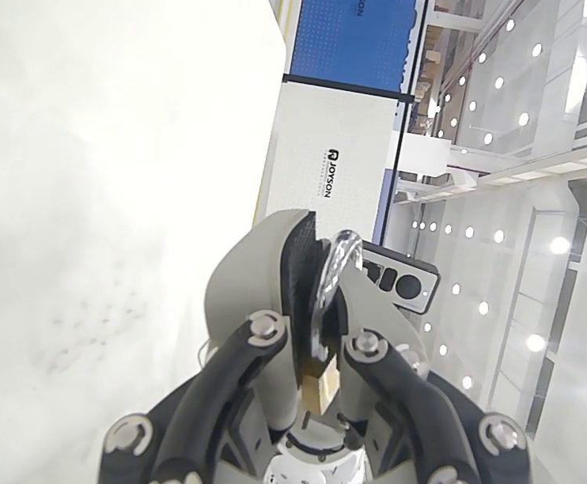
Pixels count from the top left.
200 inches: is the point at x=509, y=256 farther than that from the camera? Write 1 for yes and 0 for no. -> 1
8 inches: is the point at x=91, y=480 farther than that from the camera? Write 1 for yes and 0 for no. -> 1
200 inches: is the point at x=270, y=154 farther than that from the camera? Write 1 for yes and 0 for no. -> 0
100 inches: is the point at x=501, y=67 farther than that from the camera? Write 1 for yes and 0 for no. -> 1
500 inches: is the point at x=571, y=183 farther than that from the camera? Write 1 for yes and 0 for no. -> 0
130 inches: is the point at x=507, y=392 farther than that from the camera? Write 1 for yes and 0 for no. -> 1
